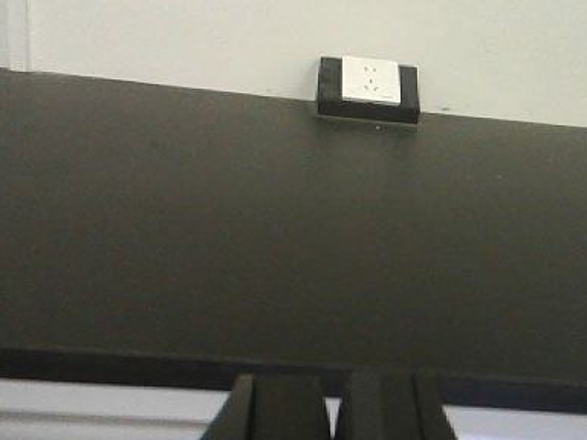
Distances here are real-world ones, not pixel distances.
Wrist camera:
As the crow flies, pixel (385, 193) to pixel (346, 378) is 358 mm.
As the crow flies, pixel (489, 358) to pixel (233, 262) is 212 mm.
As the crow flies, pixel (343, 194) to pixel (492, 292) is 224 mm.
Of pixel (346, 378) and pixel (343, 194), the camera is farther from pixel (343, 194).
